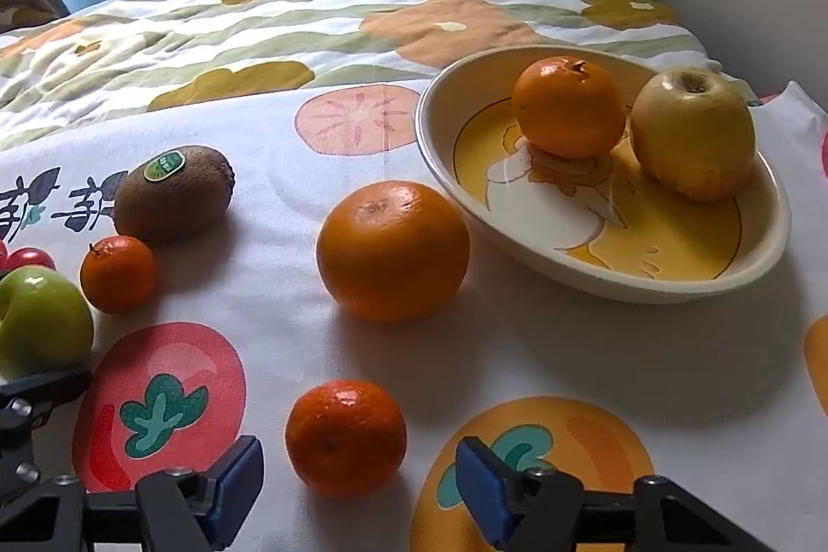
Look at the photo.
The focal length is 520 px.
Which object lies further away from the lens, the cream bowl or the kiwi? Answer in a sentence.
The kiwi is further away.
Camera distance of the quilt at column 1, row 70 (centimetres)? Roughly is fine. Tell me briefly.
Estimated at 84 centimetres.
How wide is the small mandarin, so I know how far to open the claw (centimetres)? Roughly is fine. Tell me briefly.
About 3 centimetres, judging by the image.
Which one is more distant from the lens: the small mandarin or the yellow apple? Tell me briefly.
The yellow apple, by depth.
